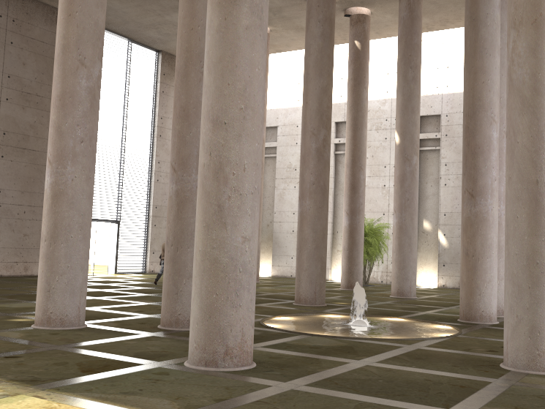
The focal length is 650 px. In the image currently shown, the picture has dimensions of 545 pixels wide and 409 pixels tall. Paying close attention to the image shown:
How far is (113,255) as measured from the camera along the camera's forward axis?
2856cm

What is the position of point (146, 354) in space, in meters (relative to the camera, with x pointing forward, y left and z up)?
(8.75, 1.66, -1.98)

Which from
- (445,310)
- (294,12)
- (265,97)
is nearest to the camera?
(445,310)

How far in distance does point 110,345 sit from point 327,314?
6264 millimetres

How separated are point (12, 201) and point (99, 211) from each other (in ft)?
13.4

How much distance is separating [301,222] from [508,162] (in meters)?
8.60

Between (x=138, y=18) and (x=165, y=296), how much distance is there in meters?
18.1

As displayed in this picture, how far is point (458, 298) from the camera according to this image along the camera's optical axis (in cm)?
2089

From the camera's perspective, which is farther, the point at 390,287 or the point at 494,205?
the point at 390,287

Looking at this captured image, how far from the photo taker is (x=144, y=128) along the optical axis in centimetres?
3040

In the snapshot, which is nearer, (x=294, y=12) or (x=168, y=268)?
(x=168, y=268)

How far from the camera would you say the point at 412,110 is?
821 inches

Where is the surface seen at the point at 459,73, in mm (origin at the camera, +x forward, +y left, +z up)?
(26994, -7910, 5554)

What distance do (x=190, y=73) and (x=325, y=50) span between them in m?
6.43

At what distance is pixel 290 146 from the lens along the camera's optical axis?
31.4 m

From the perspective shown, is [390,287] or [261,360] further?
[390,287]

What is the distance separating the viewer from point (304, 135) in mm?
17024

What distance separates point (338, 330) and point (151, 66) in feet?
71.1

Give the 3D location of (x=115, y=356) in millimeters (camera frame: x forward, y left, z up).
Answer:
(8519, 2014, -1952)

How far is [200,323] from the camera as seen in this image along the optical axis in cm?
791

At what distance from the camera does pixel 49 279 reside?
1095 centimetres

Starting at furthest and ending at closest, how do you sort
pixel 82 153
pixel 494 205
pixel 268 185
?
pixel 268 185
pixel 494 205
pixel 82 153

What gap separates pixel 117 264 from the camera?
94.7ft
